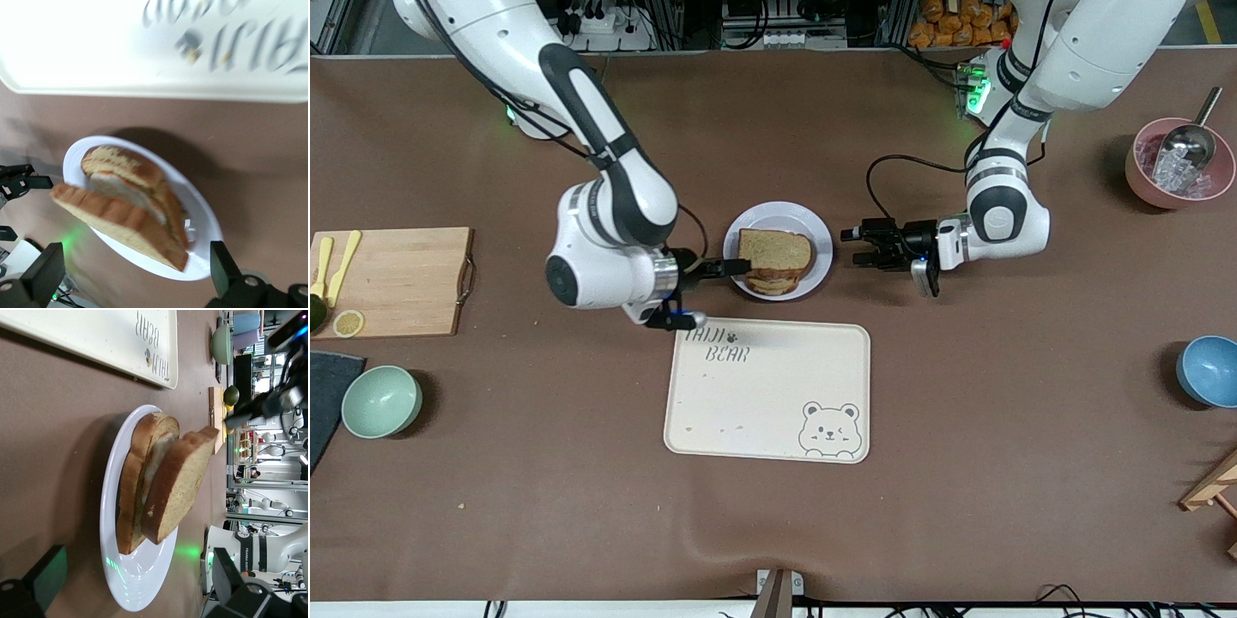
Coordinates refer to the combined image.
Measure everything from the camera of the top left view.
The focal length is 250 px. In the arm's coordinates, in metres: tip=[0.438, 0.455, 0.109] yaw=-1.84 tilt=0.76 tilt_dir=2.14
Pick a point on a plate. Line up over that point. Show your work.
Plate: at (205, 221)
Going straight down, the gripper lands at: (204, 157)
Gap right in the image ~ 0.021 m
Gap up in the image ~ -0.052 m
Image right, in the arm's axes = (cos(yaw), sin(yaw)) = (cos(-1.84), sin(-1.84)) = (-0.266, -0.964)
Image up, in the arm's axes = (-sin(yaw), cos(yaw)) = (0.964, -0.266)
Move = gap right * image right + gap up * image up = 0.021 * (-0.266, -0.964) + (-0.052) * (0.964, -0.266) = (-0.056, -0.006) m
Goal = tip + move = (0.438, 0.455) + (-0.056, -0.006) = (0.382, 0.449) m
Length of the move = sqrt((-0.056)**2 + (-0.006)**2) = 0.056 m
Lined up before moving (within 0.02 m)? 0.056 >= 0.02, so no
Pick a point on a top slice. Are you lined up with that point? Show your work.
Top slice: at (115, 221)
Going straight down, the gripper lands at: (204, 157)
Gap right in the image ~ -0.050 m
Gap up in the image ~ -0.046 m
Image right, in the arm's axes = (cos(yaw), sin(yaw)) = (cos(-1.84), sin(-1.84)) = (-0.266, -0.964)
Image up, in the arm's axes = (-sin(yaw), cos(yaw)) = (0.964, -0.266)
Move = gap right * image right + gap up * image up = -0.050 * (-0.266, -0.964) + (-0.046) * (0.964, -0.266) = (-0.031, 0.060) m
Goal = tip + move = (0.438, 0.455) + (-0.031, 0.060) = (0.407, 0.515) m
Length of the move = sqrt((-0.031)**2 + 0.060**2) = 0.068 m
Lined up (within 0.02 m)? 0.068 >= 0.02, so no
